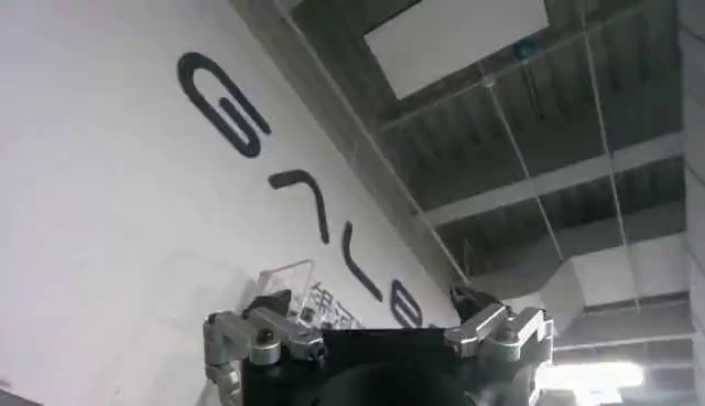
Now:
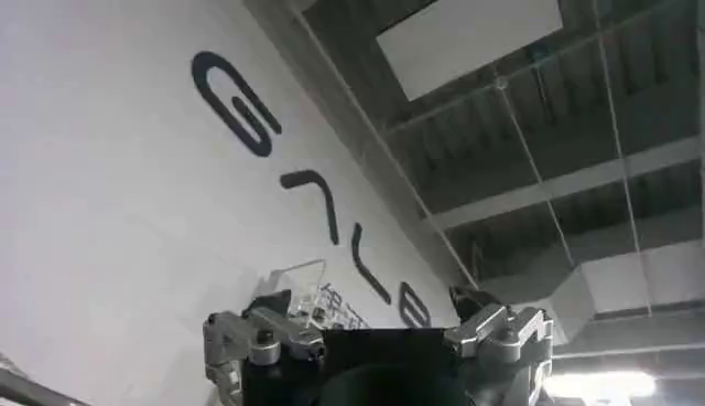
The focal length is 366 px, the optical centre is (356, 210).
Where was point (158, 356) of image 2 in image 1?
[147, 359]
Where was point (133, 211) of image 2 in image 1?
[121, 216]
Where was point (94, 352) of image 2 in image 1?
[83, 357]
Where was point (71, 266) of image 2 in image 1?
[58, 272]
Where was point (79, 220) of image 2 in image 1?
[66, 226]
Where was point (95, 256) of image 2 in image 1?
[82, 262]
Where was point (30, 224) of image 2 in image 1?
[15, 232]
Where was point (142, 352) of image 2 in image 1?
[132, 355]
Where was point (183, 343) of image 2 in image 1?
[173, 346]
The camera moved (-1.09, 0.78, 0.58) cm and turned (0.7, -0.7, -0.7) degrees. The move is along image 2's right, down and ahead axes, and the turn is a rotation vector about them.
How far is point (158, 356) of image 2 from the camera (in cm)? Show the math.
Same point in image 1: (147, 359)
Lens distortion: small
Without the rotation = (147, 359) rotated by (-0.7, 0.7, 0.7) degrees = (150, 361)
Disparity in x = 150 - 158 = -8 px, too small to triangulate
Depth by eye ~ 39.1 cm
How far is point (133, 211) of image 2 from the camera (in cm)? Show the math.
Same point in image 1: (121, 216)
Lens distortion: small
Without the rotation = (121, 216) rotated by (-0.7, 0.7, 0.7) degrees = (127, 218)
Disparity in y = 218 - 211 = 7 px, too small to triangulate
Depth by eye ~ 41.3 cm
